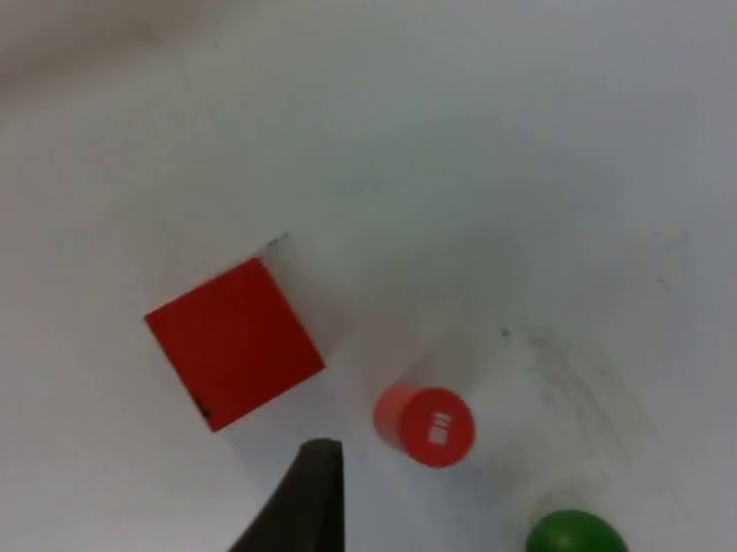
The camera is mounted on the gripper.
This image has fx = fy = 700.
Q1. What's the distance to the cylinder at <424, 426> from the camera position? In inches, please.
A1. 10.0 inches

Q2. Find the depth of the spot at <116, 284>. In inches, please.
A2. 11.9 inches

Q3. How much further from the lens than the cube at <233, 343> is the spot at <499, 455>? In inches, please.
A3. 2.4 inches

